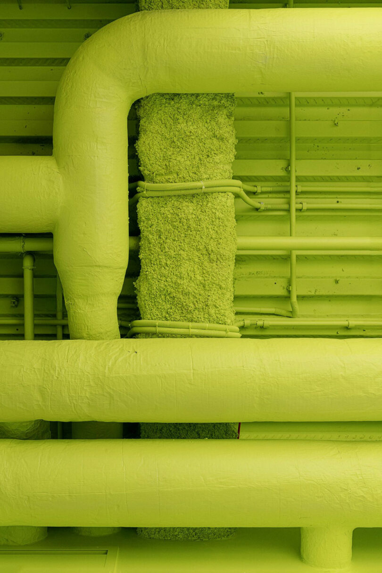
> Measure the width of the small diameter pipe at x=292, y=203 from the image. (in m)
0.019 m
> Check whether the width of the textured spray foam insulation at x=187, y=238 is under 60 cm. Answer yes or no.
yes
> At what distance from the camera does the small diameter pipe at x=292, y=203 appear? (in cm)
246.8 cm
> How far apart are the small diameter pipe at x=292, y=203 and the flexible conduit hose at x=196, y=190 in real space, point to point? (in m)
0.479 m
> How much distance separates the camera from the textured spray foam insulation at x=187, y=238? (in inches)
85.7 in
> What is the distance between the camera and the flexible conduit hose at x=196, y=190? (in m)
2.156 m
